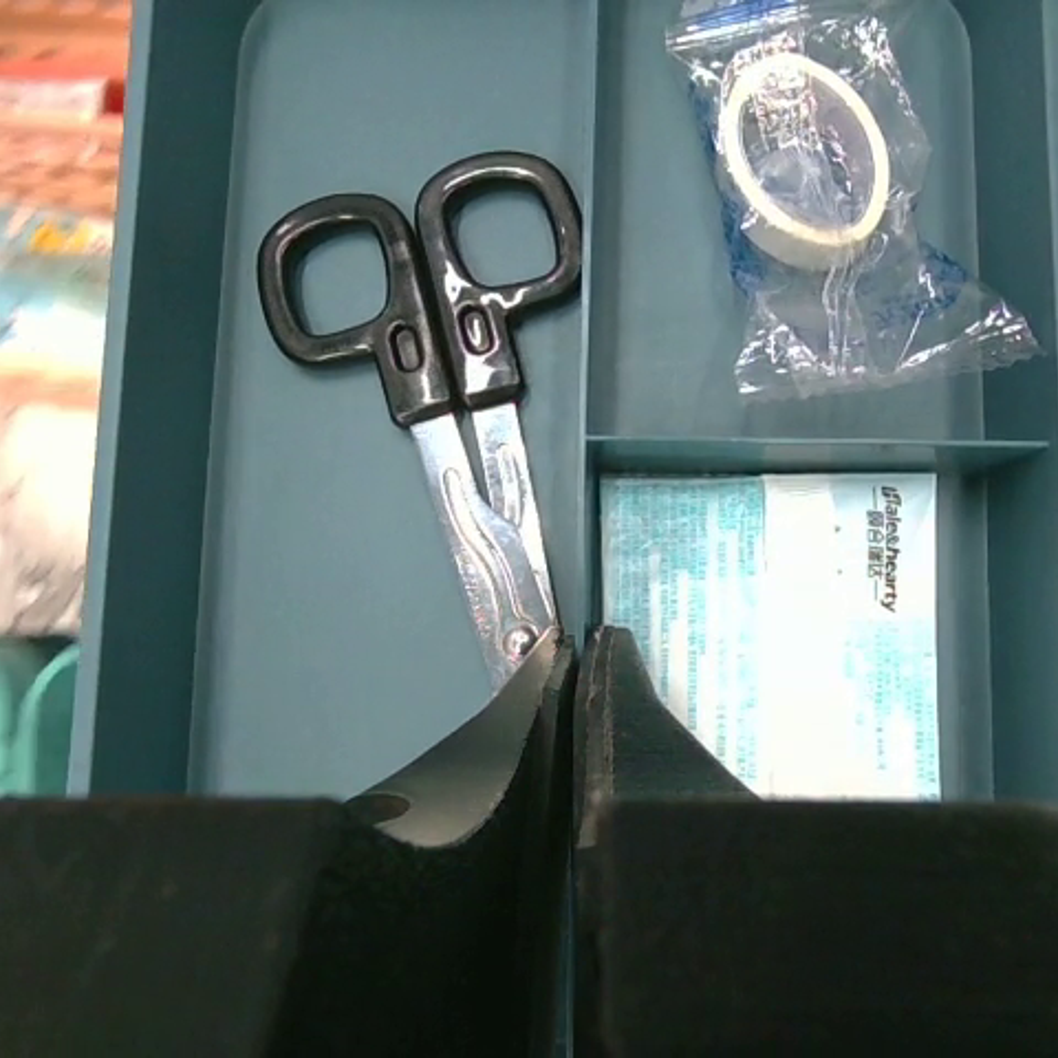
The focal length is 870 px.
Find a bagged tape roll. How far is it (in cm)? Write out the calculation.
Pixel: (785, 236)
Endpoints: (733, 183), (882, 135)
Size in pixels = sqrt((882 - 733)^2 + (183 - 135)^2) = 157 px
Real size: about 2.8 cm
Distance from the camera = focal length * real size / size in pixels = 870 * 2.8 / 157 = 15.5 cm
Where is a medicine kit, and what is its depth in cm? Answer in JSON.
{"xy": [717, 254], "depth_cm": 16.2}
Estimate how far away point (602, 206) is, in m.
0.16
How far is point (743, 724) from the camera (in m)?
0.15
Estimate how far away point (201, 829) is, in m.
0.03
